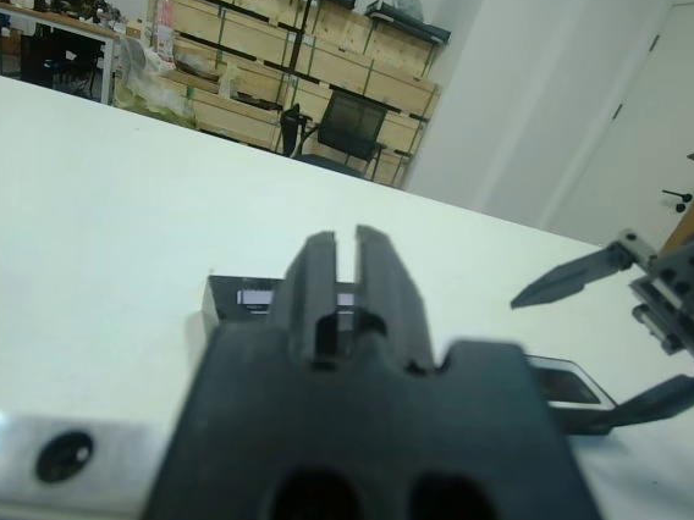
- Which is further off, the spot at (331, 125) or the spot at (689, 496)?
- The spot at (331, 125).
- The spot at (353, 116) vs the spot at (271, 260): is the first one nearer the camera? Write 1 for yes and 0 for no.
- 0
- I want the one farther from the camera, the spot at (275, 26) or the spot at (116, 281).
- The spot at (275, 26).
